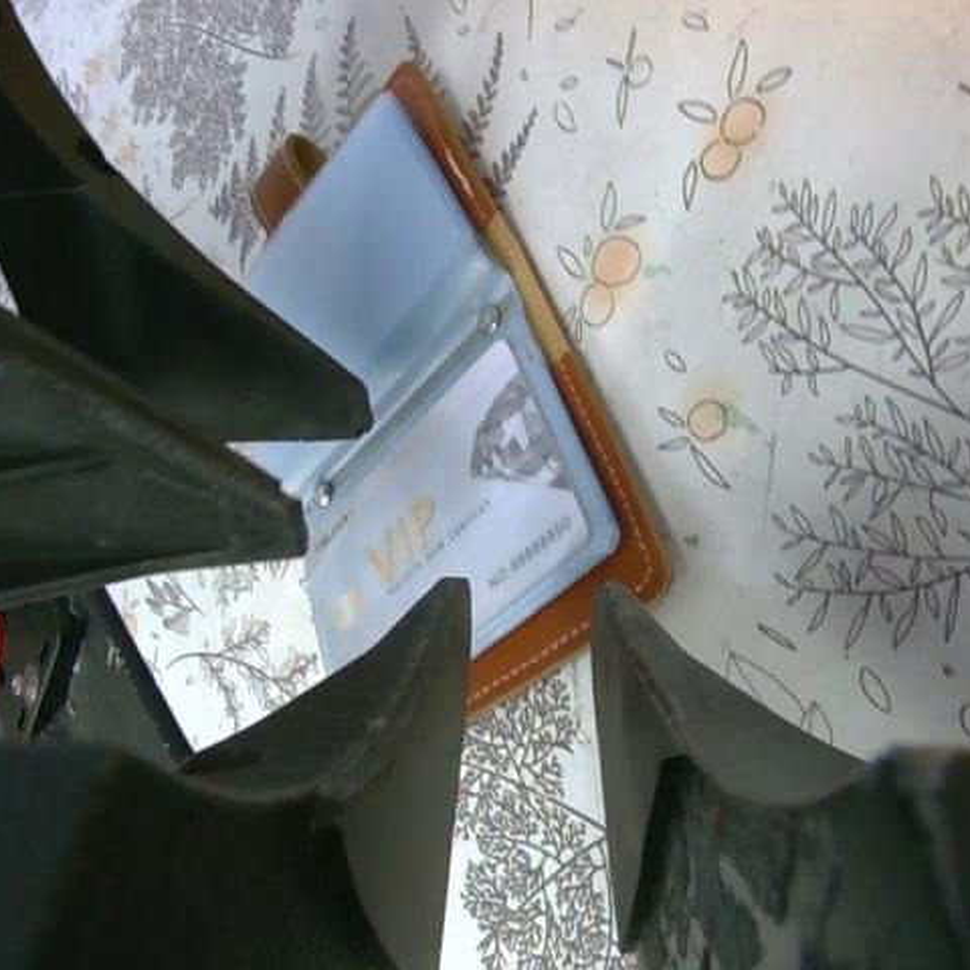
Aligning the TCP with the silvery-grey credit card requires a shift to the left.
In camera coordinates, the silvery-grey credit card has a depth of 7.6 inches.
